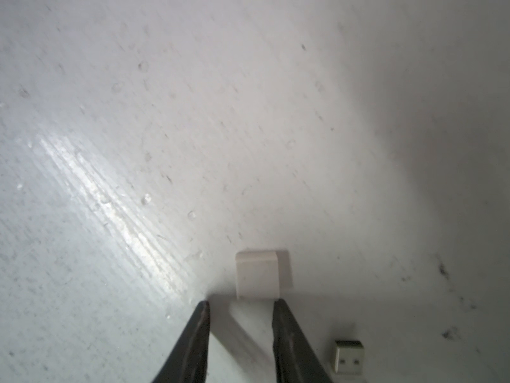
> How far is it from the fingertips to the white usb drive at (348, 356)?
49 millimetres
> I need to line up with the white cap at (257, 275). How far sideways?
right by 6 millimetres
> How big a vertical shift, in the gripper frame, aims the gripper at the white cap at (257, 275)?
up by 17 millimetres
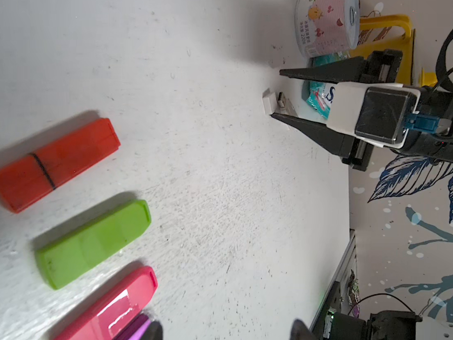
> How far is it from the fingertips to the tin can at (327, 18)?
351 millimetres
